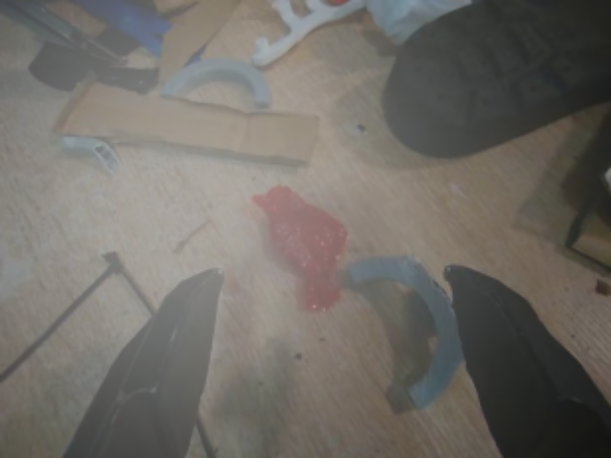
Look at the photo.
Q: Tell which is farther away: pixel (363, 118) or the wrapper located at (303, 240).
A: Pixel (363, 118)
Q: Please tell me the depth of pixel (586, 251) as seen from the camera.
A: Roughly 7 in
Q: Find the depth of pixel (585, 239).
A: Roughly 7 in
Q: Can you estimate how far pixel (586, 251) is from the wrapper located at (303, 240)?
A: Roughly 5 in
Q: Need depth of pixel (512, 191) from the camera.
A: Roughly 8 in
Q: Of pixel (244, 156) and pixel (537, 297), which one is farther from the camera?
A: Pixel (244, 156)
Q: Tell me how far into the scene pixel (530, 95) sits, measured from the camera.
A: Roughly 7 in
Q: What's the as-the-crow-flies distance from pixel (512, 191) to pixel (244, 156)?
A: Roughly 6 in
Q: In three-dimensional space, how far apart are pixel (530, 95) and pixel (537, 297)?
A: Roughly 4 in
